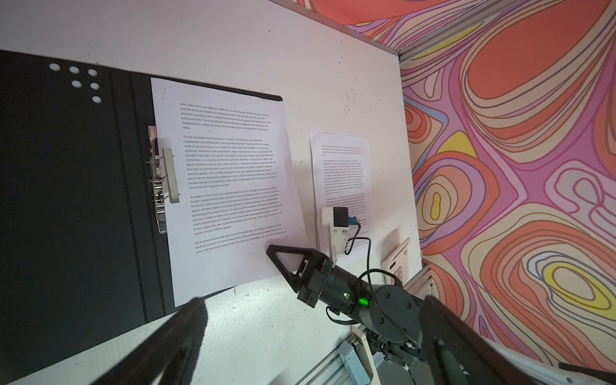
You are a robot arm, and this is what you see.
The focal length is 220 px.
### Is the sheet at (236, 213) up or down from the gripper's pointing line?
Move down.

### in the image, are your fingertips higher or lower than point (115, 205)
The fingertips are lower in the image.

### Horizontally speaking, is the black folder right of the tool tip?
no

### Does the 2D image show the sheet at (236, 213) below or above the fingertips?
In the 2D image, the sheet at (236, 213) is above the fingertips.

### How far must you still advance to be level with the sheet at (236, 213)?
The sheet at (236, 213): 24.4 cm.

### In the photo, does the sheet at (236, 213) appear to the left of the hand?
yes

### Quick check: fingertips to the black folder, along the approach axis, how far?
12.5 cm from the fingertips.

